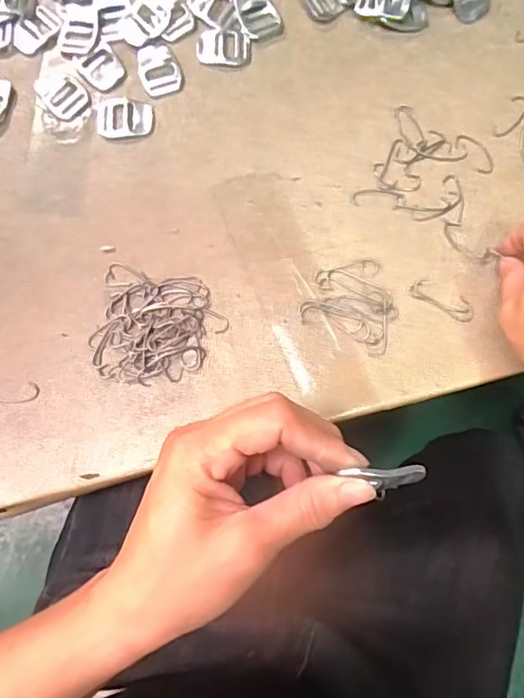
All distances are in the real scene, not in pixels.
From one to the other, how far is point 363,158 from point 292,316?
0.416ft

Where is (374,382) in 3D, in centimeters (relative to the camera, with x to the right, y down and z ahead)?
(7.3, 2.2, 35.0)

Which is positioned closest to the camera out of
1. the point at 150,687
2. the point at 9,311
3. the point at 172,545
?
the point at 172,545

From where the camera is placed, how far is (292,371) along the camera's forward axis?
35.2 cm

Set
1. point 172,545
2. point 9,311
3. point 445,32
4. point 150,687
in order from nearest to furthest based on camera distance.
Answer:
point 172,545 → point 150,687 → point 9,311 → point 445,32

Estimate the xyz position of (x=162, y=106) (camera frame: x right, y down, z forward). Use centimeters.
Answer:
(-7.2, -17.6, 39.1)

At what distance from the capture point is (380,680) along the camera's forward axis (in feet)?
1.170

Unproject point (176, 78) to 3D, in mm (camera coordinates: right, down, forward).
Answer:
(-63, -197, 393)

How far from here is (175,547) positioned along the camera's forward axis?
204mm

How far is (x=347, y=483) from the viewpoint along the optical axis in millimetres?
217

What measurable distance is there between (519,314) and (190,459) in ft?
0.646

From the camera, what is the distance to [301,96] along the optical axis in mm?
393

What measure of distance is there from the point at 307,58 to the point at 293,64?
0.012 m

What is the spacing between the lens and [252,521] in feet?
0.691

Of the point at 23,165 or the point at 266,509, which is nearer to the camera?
the point at 266,509

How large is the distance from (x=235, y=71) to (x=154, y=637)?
36.7 cm

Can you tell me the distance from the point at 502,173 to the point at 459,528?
0.298 meters

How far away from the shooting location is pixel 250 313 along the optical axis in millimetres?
360

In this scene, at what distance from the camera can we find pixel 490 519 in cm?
47.9

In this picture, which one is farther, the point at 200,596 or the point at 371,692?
the point at 371,692

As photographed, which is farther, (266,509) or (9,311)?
(9,311)

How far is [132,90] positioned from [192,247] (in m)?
0.129

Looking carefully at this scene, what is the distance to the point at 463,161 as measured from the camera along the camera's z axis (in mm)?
379
